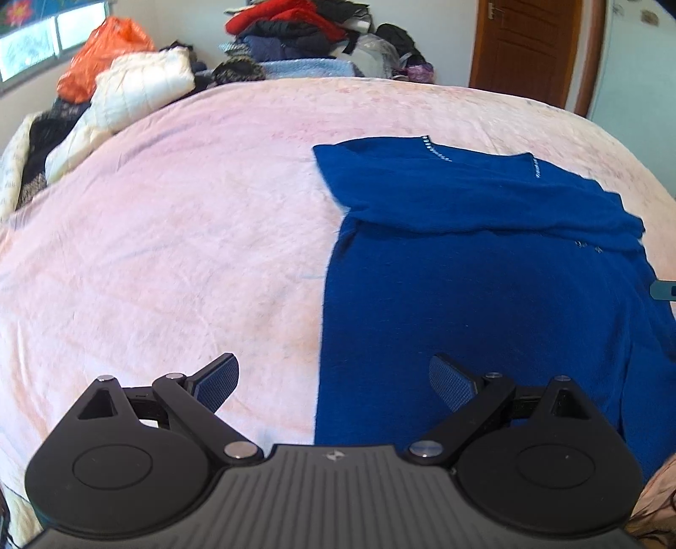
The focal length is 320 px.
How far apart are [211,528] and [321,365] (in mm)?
165

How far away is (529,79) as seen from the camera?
1.731m

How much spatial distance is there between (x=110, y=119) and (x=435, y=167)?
2.472ft

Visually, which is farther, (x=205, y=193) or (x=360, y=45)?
(x=360, y=45)

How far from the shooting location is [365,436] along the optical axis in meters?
0.166

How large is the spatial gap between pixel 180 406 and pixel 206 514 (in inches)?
1.53

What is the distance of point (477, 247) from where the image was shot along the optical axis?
0.869ft

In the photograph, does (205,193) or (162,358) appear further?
(205,193)

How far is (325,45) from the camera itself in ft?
4.670

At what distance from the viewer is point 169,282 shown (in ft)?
0.813

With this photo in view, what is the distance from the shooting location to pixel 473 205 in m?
0.296

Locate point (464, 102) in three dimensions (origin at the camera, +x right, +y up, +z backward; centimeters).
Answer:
(29.2, 39.8, -58.7)

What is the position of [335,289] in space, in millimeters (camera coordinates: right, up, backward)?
(1, -7, -240)

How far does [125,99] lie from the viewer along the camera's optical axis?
558mm

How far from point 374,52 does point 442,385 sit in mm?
2035

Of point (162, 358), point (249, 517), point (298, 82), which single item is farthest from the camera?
point (298, 82)

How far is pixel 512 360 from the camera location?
0.626ft

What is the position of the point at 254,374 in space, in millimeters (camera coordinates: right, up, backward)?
(-52, -62, -196)

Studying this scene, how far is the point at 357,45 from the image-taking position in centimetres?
155.0

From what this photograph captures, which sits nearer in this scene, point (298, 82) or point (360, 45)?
point (298, 82)

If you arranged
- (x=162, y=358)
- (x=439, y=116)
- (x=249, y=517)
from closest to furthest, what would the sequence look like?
(x=249, y=517), (x=162, y=358), (x=439, y=116)

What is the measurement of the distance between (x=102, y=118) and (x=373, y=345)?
0.826 metres

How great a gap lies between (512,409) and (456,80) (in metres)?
2.592
